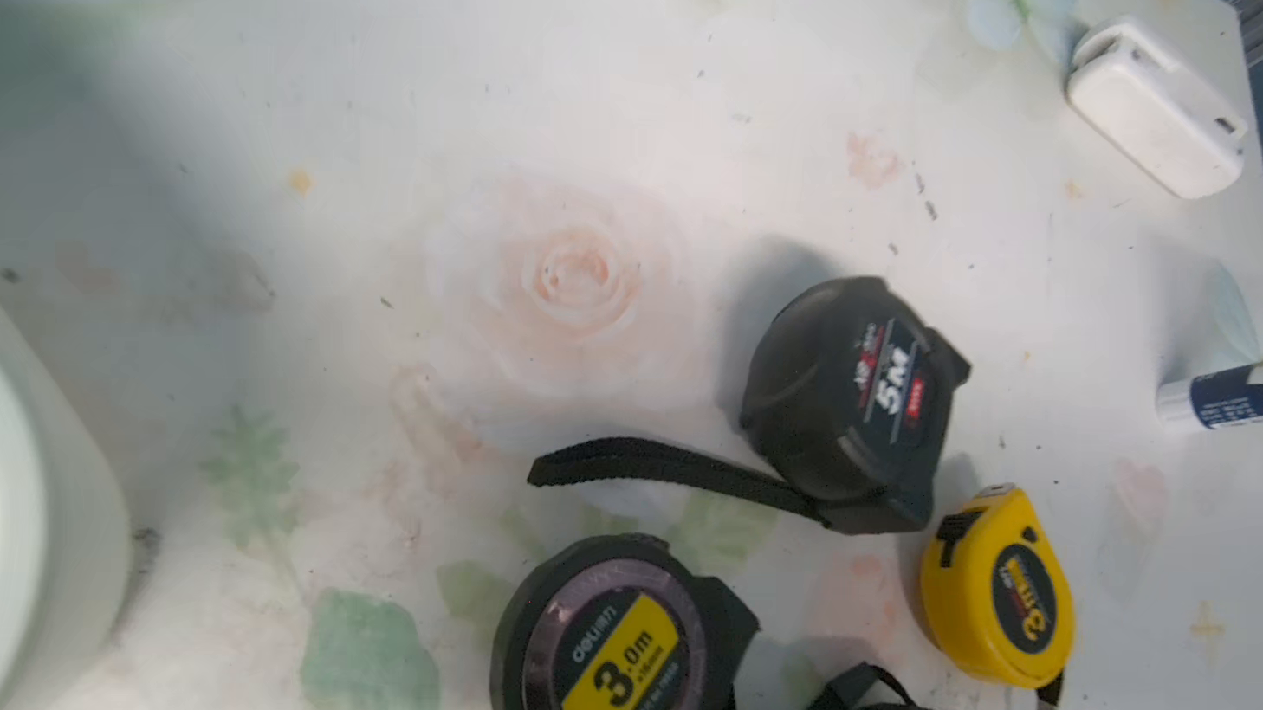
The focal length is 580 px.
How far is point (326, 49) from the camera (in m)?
0.188
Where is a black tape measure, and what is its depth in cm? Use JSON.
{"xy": [624, 635], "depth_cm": 14.9}
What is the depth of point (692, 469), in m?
0.200
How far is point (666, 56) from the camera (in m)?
0.232
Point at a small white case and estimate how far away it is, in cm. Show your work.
Pixel: (1138, 90)
Endpoints: (1081, 41), (1236, 178)
Size in the image = √((1236 − 1081)² + (178 − 41)²) = 207 px
Actual size ≈ 10.7 cm
Depth = focal length × actual size ÷ size in the image = 580 × 10.7 ÷ 207 = 30.0 cm
